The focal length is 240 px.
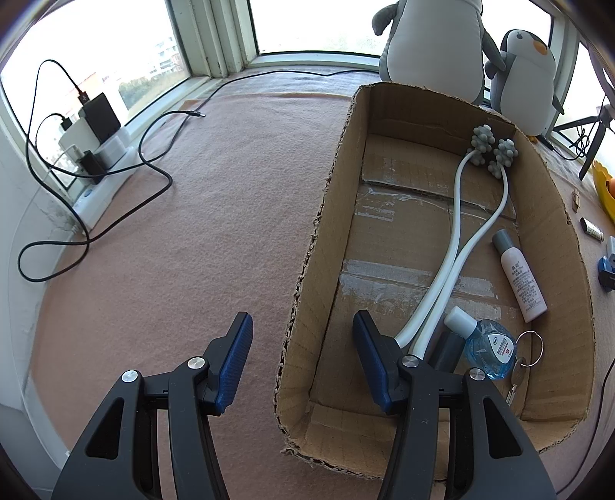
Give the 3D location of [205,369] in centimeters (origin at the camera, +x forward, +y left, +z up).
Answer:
(7.3, 3.5, -4.0)

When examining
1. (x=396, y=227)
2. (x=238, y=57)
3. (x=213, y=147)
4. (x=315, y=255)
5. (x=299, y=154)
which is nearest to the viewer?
(x=315, y=255)

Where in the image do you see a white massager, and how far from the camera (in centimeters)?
(457,239), 13.5 centimeters

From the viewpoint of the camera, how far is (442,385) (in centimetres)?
6.5

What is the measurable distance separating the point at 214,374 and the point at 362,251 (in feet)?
0.378

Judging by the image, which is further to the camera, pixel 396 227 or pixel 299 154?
pixel 299 154

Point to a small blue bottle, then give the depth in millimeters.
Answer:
(488, 346), 94 millimeters

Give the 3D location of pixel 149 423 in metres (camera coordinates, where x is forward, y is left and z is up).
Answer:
(0.054, 0.054, -0.058)

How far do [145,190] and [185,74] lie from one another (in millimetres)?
355

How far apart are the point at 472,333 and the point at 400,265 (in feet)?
0.212

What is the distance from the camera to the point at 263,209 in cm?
18.2

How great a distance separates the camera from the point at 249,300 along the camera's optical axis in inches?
5.79

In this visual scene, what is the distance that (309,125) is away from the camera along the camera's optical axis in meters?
0.239

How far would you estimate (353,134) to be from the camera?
0.144 metres

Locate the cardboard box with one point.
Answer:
(557, 250)

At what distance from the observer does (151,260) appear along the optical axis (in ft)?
0.557

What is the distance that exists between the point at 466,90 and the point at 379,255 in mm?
332

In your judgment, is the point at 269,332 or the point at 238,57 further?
the point at 238,57

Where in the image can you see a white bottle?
(519, 277)

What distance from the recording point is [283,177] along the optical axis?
0.652 feet

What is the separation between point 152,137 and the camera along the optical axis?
284 mm
